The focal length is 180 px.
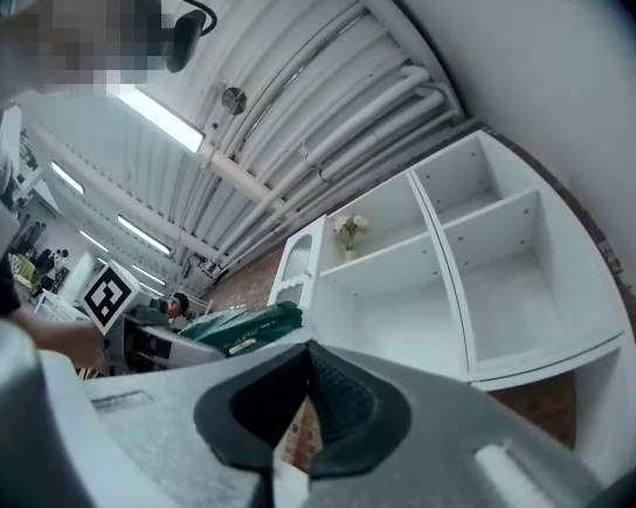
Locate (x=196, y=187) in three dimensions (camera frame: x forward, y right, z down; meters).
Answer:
(2.028, -1.649, -0.921)

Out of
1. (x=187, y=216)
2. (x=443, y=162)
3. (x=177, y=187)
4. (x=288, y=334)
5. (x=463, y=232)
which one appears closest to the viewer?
(x=288, y=334)

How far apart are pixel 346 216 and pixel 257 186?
1524mm

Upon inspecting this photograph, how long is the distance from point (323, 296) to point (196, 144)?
1614mm

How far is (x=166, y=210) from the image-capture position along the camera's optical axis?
2563 millimetres

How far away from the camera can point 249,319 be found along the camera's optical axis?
183 mm

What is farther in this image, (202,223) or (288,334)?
(202,223)

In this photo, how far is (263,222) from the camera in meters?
2.129

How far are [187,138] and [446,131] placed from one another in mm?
2049

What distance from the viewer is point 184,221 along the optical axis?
265.8 cm

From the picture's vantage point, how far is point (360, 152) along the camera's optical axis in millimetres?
1124

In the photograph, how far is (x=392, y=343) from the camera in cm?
55.1

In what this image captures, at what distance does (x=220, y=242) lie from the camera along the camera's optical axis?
3176 millimetres

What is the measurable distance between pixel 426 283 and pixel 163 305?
0.710 m

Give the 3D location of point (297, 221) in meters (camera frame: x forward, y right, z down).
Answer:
(1.877, -0.220, -0.355)

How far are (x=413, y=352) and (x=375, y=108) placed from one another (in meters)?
1.257

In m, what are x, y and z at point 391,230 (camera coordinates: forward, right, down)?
(0.808, 0.349, -0.111)

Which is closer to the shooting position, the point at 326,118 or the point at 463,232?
the point at 463,232

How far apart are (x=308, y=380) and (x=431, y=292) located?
1.981 feet

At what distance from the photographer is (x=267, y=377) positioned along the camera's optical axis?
68 mm

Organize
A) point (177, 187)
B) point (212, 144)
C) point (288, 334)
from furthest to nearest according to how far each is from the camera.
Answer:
point (177, 187), point (212, 144), point (288, 334)

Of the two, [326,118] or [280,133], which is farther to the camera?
[280,133]

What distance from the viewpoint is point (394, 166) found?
123.6 centimetres
